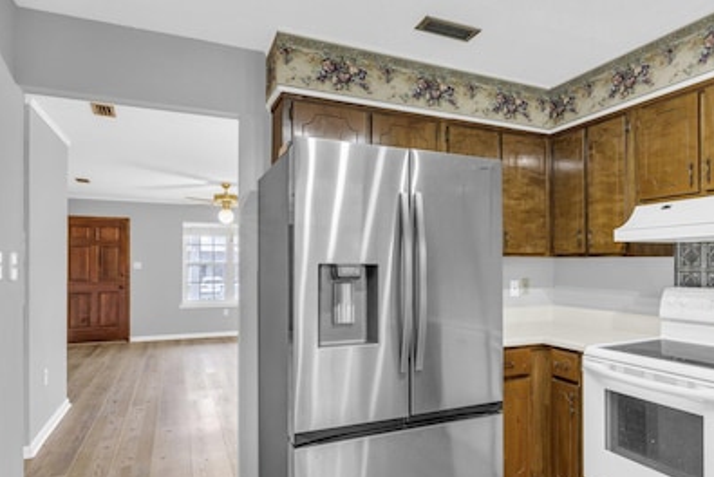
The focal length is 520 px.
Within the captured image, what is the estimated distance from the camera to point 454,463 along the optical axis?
2209 mm

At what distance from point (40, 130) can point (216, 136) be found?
1.27m

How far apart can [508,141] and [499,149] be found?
0.09 metres

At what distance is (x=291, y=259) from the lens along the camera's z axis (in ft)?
6.77

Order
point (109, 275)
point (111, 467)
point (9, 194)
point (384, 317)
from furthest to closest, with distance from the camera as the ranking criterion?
point (109, 275) > point (111, 467) > point (9, 194) > point (384, 317)

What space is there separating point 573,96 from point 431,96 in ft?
3.20

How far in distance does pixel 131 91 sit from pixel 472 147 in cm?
187

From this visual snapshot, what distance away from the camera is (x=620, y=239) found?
2.58 m

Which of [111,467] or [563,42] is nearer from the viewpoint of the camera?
[563,42]

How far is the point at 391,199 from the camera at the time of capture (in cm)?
217

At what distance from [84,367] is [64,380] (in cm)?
218

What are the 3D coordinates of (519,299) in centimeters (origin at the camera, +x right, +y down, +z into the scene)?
(116, 43, 351)

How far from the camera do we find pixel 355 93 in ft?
9.57

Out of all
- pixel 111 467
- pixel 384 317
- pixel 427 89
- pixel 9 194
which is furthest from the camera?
pixel 111 467

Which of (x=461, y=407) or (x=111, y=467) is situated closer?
(x=461, y=407)

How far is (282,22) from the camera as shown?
272 cm

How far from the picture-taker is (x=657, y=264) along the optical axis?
9.21ft

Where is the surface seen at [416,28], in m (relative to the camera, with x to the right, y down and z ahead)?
(0.32, -1.06, 2.66)

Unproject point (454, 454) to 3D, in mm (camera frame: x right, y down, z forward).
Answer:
(440, 964, 2213)

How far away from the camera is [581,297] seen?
3353 millimetres

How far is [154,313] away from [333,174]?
27.1ft

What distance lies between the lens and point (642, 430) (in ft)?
6.96

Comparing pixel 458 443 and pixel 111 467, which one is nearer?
pixel 458 443
